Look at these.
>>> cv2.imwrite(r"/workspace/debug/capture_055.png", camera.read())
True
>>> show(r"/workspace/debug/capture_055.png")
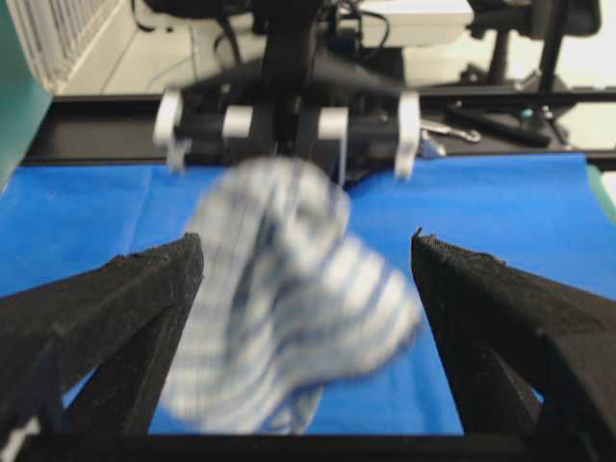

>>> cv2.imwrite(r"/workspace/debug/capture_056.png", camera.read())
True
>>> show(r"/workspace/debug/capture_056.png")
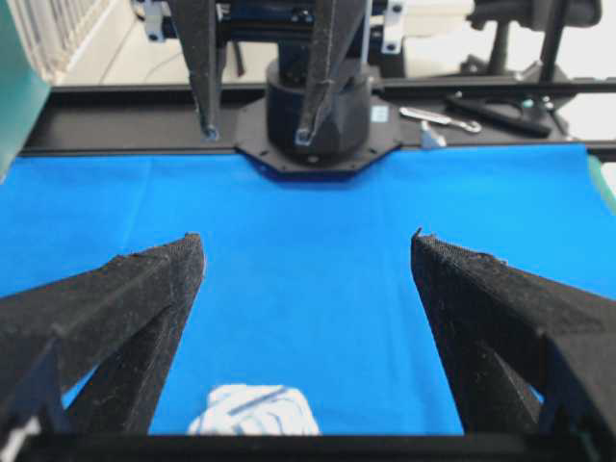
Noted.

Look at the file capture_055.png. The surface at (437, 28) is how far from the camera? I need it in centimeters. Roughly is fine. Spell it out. one hundred thirty-four centimetres
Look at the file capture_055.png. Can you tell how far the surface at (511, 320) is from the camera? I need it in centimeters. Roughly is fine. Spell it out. ten centimetres
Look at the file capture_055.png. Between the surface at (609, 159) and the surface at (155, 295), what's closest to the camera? the surface at (155, 295)
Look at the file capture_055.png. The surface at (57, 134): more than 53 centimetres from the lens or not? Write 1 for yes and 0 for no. 1
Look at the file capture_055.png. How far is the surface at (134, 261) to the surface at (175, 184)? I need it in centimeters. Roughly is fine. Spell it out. sixty centimetres
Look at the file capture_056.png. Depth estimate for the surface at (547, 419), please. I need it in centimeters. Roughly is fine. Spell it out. nine centimetres
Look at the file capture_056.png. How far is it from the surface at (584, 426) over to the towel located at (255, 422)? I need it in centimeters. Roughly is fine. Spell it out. thirty-three centimetres
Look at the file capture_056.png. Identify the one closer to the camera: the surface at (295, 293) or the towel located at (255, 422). the towel located at (255, 422)
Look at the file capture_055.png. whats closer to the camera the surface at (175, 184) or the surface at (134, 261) the surface at (134, 261)
